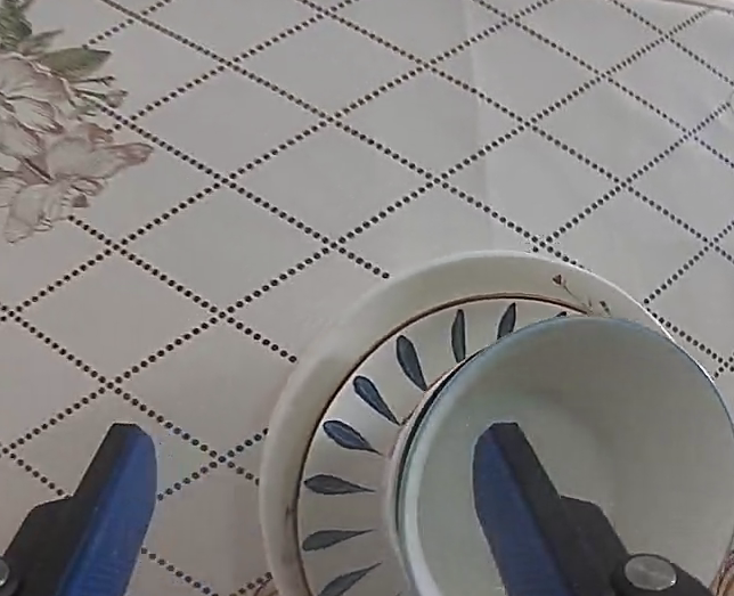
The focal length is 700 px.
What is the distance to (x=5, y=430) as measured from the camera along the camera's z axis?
0.981ft

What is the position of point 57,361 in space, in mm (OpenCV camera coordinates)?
(-147, 32, 310)

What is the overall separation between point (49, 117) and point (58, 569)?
0.315 metres

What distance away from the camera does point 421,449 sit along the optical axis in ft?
0.646

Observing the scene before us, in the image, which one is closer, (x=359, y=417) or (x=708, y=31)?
(x=359, y=417)

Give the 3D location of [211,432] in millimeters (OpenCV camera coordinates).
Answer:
(-71, 62, 311)

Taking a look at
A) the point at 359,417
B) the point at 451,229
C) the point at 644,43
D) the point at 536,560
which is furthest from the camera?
the point at 644,43

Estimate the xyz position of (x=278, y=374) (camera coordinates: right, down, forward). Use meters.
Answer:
(-0.041, 0.036, 0.321)

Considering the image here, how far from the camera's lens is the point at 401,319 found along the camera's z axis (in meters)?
0.286

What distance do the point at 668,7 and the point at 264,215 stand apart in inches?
11.49

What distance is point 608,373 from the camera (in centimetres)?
21.8

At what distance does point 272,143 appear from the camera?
345 mm

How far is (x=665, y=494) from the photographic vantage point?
0.214 meters

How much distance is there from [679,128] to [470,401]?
0.854 feet

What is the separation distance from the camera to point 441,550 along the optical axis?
0.204 m

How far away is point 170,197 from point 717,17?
366 millimetres

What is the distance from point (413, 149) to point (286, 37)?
9.4 centimetres

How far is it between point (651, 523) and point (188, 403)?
20.6 cm

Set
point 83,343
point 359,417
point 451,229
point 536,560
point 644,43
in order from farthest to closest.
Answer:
1. point 644,43
2. point 451,229
3. point 83,343
4. point 359,417
5. point 536,560

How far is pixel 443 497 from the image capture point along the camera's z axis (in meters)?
0.208

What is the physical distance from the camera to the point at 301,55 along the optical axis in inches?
14.05

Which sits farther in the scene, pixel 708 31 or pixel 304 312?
pixel 708 31

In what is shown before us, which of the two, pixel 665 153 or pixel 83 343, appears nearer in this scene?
pixel 83 343
